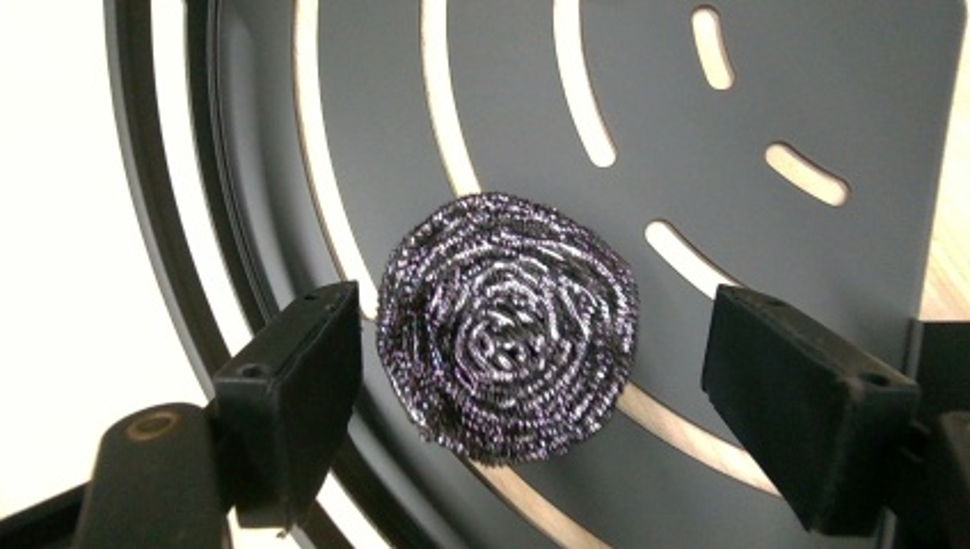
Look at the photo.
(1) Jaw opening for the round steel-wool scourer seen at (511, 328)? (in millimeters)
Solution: 57 millimeters
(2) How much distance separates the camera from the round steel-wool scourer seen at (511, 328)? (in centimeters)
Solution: 10.6 centimeters
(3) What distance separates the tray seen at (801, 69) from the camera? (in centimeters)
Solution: 14.3 centimeters
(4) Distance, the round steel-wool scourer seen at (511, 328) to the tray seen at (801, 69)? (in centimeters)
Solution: 11.7 centimeters
